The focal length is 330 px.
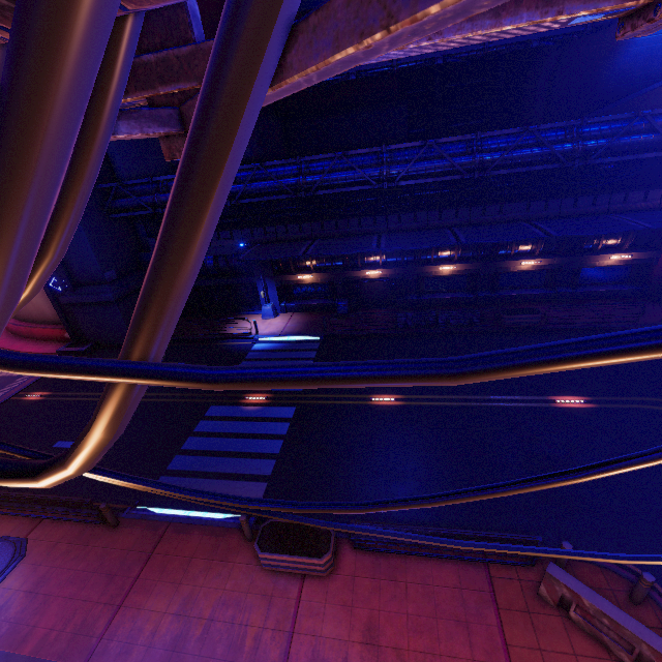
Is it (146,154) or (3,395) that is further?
(146,154)

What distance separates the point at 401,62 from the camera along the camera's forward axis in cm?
1933

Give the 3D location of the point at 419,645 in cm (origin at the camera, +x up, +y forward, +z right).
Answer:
(-737, 775, 207)

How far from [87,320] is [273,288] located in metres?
13.7

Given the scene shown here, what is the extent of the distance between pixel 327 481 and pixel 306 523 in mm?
10471

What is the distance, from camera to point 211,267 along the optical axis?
25609 millimetres

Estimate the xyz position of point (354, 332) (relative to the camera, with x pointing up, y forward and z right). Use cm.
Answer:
(-10, 2195, 154)

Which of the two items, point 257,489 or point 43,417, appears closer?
point 257,489

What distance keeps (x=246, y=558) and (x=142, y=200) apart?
2237 cm

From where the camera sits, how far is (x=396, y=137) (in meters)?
29.0

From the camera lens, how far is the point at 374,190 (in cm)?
2092

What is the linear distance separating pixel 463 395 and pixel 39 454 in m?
15.6

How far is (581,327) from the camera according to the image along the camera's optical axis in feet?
63.1

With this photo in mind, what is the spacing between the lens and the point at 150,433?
15711mm

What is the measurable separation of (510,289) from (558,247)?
368cm

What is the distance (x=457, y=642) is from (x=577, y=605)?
291 cm

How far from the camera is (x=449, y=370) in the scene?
1.08 metres

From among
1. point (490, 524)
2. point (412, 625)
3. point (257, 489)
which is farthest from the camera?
point (257, 489)

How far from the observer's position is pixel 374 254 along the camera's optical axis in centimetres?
2316

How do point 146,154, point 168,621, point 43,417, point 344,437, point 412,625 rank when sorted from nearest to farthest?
point 412,625
point 168,621
point 344,437
point 43,417
point 146,154

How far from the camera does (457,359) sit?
1.09 m

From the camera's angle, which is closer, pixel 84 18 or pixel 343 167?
pixel 84 18

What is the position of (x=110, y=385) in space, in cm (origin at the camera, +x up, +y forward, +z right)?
(-30, 181, -121)
